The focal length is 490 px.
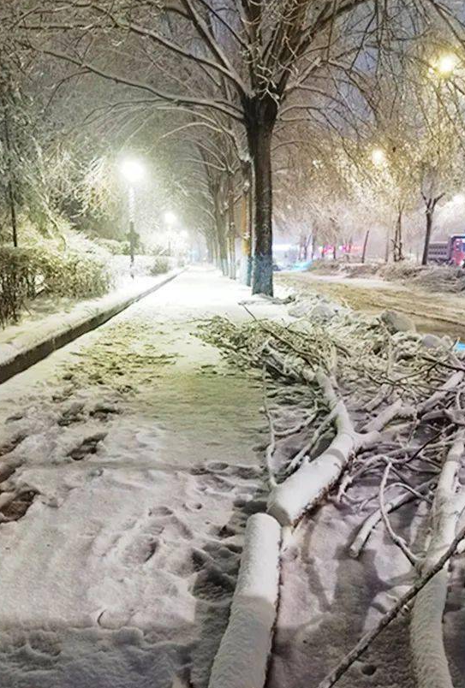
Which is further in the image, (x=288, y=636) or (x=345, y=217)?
(x=345, y=217)

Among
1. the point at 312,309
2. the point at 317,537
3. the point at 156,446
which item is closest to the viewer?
the point at 317,537

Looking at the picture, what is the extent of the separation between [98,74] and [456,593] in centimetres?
1305

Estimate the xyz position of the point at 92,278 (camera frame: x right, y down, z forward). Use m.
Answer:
(-3.32, -1.52, 12.03)

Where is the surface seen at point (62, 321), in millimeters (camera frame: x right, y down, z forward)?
(-2723, -334, 8028)

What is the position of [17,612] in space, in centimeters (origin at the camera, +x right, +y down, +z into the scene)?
(-86, 108, 191)

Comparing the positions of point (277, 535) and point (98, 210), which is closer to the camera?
point (277, 535)

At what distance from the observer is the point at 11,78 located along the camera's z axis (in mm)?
11440

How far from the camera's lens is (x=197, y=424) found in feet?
13.7

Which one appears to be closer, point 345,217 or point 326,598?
point 326,598

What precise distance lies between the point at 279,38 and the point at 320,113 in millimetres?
3037

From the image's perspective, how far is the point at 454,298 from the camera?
1748 cm

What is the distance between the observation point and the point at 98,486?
303 cm

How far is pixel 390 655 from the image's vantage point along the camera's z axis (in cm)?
166

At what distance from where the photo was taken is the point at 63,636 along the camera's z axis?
1774mm

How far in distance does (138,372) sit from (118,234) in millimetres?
24596

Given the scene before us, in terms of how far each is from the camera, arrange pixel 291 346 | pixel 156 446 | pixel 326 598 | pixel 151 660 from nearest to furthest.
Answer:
1. pixel 151 660
2. pixel 326 598
3. pixel 156 446
4. pixel 291 346

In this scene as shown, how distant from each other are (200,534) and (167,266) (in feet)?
84.5

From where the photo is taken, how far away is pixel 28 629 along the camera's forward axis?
1813mm

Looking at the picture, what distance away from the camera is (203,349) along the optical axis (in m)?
7.44

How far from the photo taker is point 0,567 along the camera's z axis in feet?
7.21

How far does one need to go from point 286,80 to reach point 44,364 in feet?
34.0

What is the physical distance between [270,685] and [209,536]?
976mm
